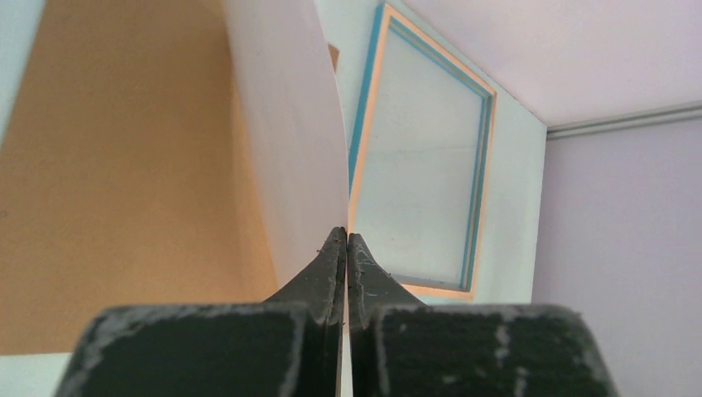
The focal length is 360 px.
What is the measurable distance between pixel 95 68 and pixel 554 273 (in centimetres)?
98.6

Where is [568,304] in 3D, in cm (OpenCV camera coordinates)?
(52.0, 25.3, 85.1)

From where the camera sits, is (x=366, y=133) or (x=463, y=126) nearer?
(x=366, y=133)

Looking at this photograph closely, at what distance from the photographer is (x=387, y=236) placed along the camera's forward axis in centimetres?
56.7

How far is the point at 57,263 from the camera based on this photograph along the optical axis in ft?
1.026

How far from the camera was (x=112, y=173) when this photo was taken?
34.0cm

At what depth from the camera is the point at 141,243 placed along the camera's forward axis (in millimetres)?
353

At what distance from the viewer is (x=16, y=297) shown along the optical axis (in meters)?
0.296

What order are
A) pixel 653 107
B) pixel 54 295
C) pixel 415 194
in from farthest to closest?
1. pixel 653 107
2. pixel 415 194
3. pixel 54 295

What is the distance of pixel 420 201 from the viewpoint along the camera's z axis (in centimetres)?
61.8

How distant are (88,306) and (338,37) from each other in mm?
447

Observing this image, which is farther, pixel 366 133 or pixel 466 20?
pixel 466 20

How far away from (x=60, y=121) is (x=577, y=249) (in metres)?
0.998

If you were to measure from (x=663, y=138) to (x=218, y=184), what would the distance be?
3.060 feet

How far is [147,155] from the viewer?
360mm

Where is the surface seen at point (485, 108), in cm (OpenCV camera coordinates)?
(28.0, -19.3, 74.9)

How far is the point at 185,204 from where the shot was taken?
0.381m
